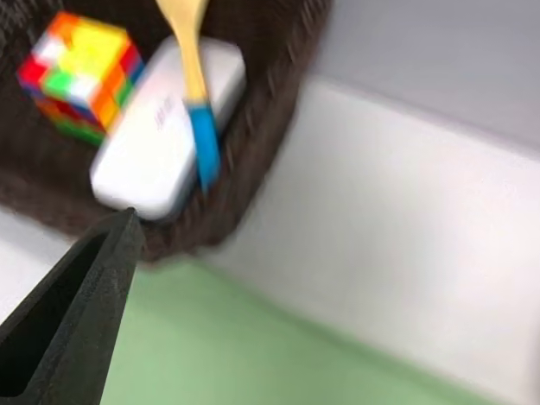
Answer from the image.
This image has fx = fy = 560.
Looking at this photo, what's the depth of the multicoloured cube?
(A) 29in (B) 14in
B
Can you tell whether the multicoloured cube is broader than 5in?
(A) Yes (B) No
B
